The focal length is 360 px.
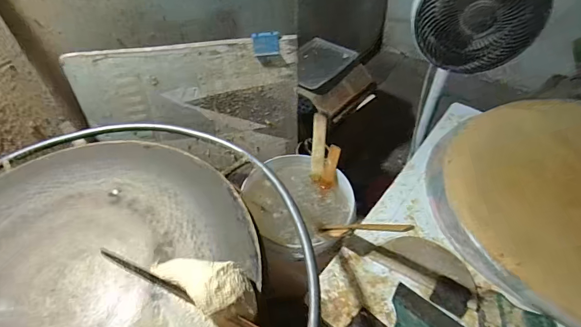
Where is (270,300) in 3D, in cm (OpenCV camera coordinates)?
(-4.7, 30.6, 80.8)

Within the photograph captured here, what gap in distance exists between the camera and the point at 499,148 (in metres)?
0.967

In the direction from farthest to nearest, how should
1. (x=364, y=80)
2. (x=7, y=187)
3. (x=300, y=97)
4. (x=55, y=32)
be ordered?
(x=364, y=80) → (x=300, y=97) → (x=55, y=32) → (x=7, y=187)

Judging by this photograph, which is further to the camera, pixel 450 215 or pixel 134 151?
pixel 450 215

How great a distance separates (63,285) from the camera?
55.4 centimetres

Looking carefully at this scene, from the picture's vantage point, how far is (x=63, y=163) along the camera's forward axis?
0.713 metres

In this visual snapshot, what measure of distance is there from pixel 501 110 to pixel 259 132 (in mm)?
670

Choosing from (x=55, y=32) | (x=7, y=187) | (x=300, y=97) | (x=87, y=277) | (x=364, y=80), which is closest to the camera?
(x=87, y=277)

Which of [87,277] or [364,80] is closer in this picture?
[87,277]

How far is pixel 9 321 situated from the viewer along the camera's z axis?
51.3 centimetres

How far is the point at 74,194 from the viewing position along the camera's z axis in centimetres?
67.6

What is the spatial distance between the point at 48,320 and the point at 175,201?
10.55 inches

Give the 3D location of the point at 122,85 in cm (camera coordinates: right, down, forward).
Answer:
(-44.9, -20.7, 91.8)

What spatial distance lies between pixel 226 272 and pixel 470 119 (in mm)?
859

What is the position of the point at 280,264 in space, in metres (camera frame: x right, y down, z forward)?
(-0.025, 0.229, 0.824)

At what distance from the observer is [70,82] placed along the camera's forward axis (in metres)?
0.887

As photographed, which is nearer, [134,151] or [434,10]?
[134,151]

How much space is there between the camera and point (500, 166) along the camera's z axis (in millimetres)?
946

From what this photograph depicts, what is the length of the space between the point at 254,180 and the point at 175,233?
0.336 metres

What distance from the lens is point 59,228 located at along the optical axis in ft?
2.058

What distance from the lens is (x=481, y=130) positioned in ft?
3.302

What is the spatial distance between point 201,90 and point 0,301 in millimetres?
634

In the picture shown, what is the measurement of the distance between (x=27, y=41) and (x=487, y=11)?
111.4 centimetres
